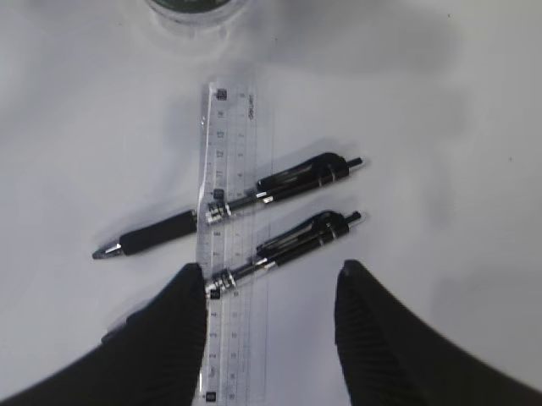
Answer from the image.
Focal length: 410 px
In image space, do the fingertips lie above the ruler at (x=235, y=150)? no
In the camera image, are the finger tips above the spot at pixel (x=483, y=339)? yes
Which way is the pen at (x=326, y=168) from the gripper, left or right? right
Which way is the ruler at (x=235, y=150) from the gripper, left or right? left
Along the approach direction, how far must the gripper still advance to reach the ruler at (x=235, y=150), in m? 0.114
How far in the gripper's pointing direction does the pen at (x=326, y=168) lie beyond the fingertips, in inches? 4.1
